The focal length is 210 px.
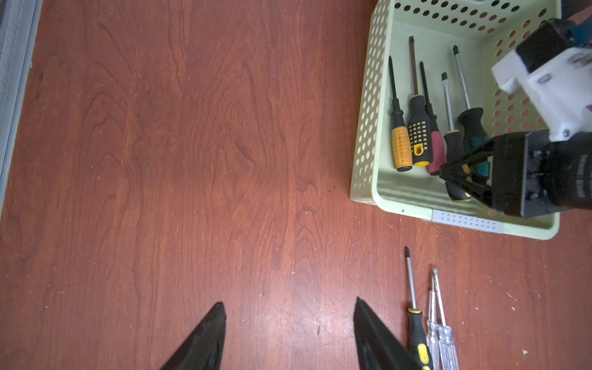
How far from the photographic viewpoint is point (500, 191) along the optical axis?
189mm

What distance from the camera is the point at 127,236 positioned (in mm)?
253

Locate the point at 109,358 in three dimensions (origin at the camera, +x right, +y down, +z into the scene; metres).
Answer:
(-0.209, 0.180, 0.238)

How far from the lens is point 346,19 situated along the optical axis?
317 millimetres

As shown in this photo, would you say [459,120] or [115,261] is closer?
[115,261]

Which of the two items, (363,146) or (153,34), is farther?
(153,34)

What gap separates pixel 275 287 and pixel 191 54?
315 millimetres

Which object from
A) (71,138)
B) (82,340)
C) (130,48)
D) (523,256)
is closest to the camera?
(82,340)

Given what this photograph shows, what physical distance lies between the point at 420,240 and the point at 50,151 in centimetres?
49.1

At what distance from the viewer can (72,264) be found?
0.24 meters

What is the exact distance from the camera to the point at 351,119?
0.986 ft

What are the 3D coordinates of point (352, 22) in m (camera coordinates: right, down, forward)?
(0.094, -0.241, 0.318)

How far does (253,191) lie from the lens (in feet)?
0.90

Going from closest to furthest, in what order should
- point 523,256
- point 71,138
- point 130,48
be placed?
point 71,138 < point 130,48 < point 523,256

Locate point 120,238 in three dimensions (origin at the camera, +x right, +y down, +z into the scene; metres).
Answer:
(-0.208, 0.055, 0.252)

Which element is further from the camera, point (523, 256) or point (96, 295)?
point (523, 256)

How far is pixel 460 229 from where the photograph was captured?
11.76 inches

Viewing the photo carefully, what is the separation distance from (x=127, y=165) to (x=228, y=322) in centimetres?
22.3

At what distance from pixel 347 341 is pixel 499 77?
0.34m

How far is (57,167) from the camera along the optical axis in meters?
0.25

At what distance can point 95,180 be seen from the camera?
0.842 ft

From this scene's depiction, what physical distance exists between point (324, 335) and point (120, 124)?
0.36 m

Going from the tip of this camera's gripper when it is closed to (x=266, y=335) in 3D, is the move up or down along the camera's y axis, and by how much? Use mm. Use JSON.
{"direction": "down", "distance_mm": 117}

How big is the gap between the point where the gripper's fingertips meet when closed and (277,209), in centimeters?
18.5

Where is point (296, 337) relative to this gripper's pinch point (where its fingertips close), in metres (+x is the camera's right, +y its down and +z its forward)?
(0.007, 0.122, 0.168)

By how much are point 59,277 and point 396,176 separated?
43.9 cm

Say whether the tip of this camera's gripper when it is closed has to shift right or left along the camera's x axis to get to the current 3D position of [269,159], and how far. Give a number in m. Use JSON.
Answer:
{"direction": "left", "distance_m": 0.029}
